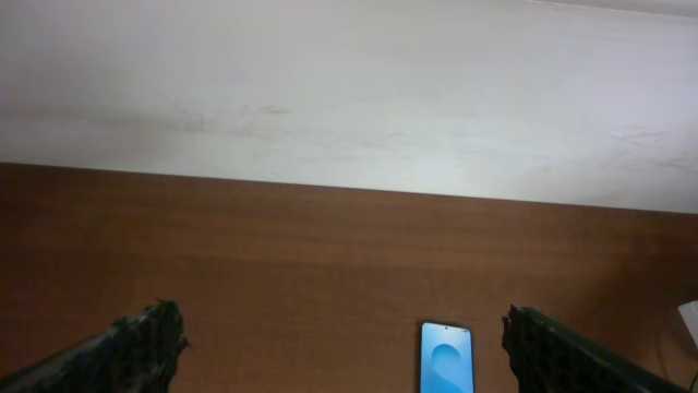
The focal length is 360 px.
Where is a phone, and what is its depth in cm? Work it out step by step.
Pixel: (447, 376)
Edge pixels: (421, 357), (472, 357)
Apparent span = 472 - 421 = 51 px
Real span: about 7.5 cm
Depth = focal length * real span / apparent span = 360 * 7.5 / 51 = 52.9 cm
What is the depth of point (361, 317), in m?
0.526
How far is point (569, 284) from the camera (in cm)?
59.5
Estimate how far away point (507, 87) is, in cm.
46.4
